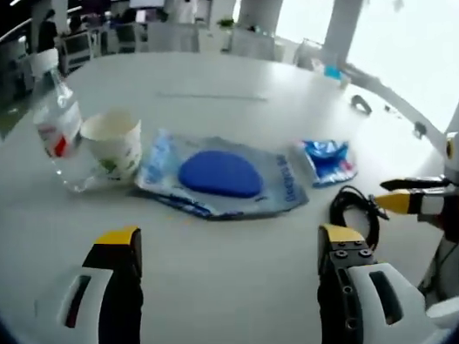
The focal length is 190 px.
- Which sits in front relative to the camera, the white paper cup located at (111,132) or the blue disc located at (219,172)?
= white paper cup
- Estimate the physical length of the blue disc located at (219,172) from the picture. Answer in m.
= 0.109
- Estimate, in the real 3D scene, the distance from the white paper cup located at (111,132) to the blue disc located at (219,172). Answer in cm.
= 14.9
